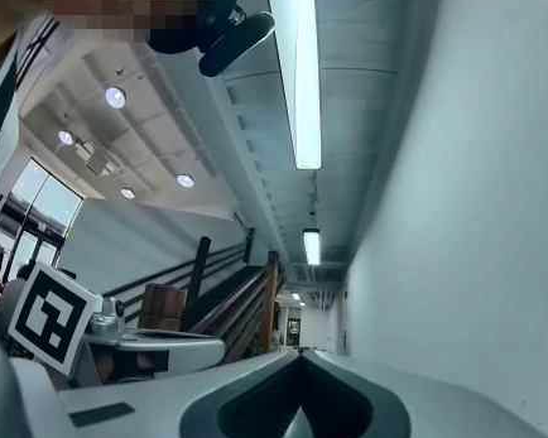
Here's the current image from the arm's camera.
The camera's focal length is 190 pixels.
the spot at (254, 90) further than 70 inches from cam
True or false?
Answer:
false
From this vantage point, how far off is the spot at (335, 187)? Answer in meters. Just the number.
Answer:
2.017
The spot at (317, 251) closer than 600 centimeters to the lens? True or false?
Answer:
true
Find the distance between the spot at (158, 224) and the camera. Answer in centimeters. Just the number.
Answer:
270.2
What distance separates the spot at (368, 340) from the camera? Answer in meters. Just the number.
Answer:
1.435
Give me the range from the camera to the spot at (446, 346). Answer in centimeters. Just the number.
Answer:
41.5
